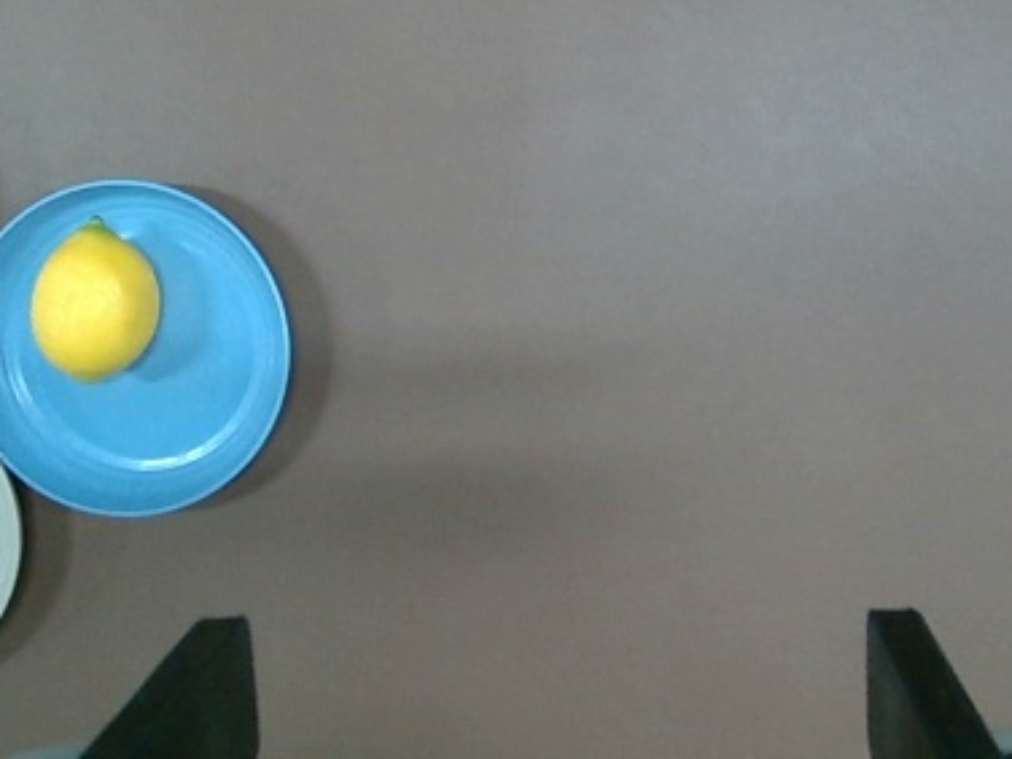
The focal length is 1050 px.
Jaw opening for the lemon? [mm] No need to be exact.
73mm.
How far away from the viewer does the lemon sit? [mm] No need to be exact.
572mm.
